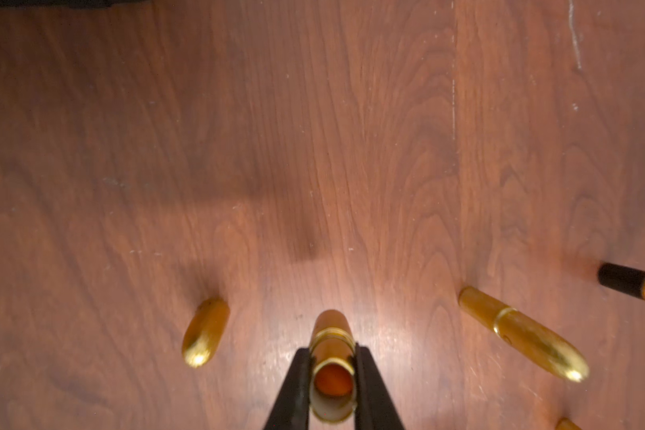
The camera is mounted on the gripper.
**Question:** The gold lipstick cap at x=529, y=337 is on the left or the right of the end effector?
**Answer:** Right.

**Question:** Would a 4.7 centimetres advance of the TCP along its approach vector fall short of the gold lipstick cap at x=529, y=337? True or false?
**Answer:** False.

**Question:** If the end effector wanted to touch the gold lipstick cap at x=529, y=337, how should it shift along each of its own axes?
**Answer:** 10.6 centimetres to the right; 3.7 centimetres down; 3.6 centimetres forward.

